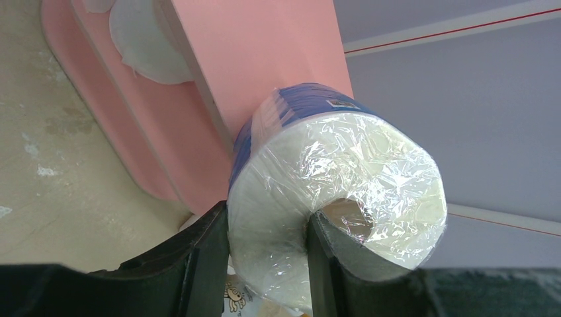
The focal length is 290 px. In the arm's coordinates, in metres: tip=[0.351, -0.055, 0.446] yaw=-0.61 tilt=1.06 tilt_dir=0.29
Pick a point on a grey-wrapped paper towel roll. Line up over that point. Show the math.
Grey-wrapped paper towel roll: pixel (324, 158)
Where the gripper would land: (69, 157)
Offset right in the image ≈ -0.004 m
Offset up in the image ≈ 0.028 m
Image right, in the arm's axes = (cos(yaw), sin(yaw)) = (cos(-0.61), sin(-0.61)) = (0.820, -0.573)
Image up, in the arm's axes = (-sin(yaw), cos(yaw)) = (0.573, 0.820)
Move = offset right * image right + offset up * image up = -0.004 * (0.820, -0.573) + 0.028 * (0.573, 0.820) = (0.013, 0.025) m
Target = tip + move = (0.351, -0.055) + (0.013, 0.025) = (0.364, -0.030) m
Distance to move = sqrt(0.013^2 + 0.025^2) = 0.028 m
Lined up before the move (within 0.02 m)? 0.028 >= 0.02, so no
